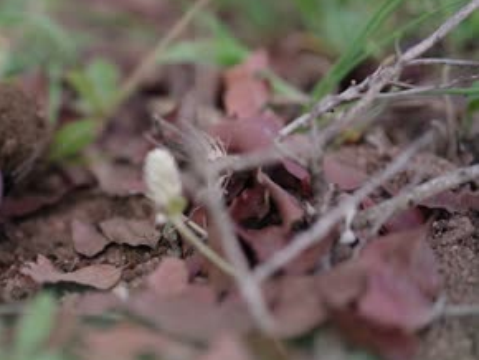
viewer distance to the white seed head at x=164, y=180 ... 335 mm
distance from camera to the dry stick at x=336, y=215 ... 326 mm
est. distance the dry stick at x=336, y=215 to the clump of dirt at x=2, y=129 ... 134 mm
